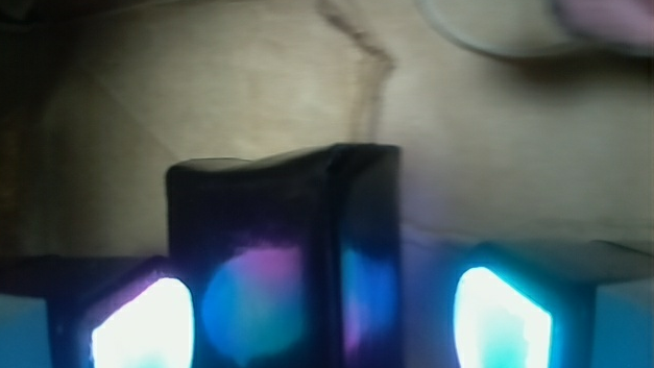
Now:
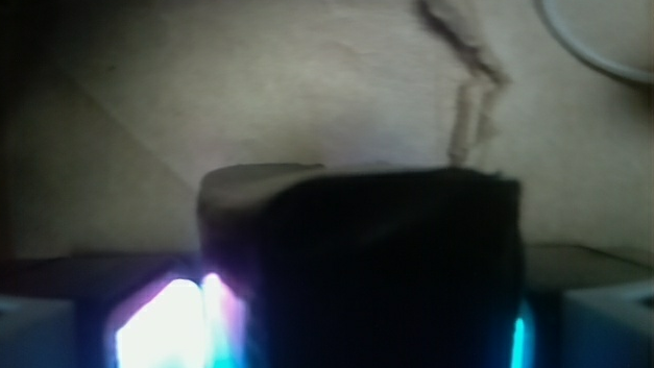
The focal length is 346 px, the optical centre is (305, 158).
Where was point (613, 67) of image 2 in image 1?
[485, 47]
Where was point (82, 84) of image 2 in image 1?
[96, 77]
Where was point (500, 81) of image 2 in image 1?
[388, 63]
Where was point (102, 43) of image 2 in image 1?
[109, 47]
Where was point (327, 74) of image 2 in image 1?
[262, 63]
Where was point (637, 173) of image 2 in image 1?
[508, 130]
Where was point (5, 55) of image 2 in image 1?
[41, 58]
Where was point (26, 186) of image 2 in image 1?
[56, 151]
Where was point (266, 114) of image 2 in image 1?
[220, 93]
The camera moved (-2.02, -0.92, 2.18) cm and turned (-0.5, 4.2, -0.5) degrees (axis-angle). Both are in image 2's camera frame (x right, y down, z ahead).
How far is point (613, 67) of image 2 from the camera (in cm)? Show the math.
Same point in image 1: (485, 47)
Lens distortion: too large to triangulate
Estimated depth ≈ 5.6 cm
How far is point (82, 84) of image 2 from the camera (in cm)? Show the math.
Same point in image 1: (96, 77)
Lens distortion: too large to triangulate
Estimated depth ≈ 6.6 cm
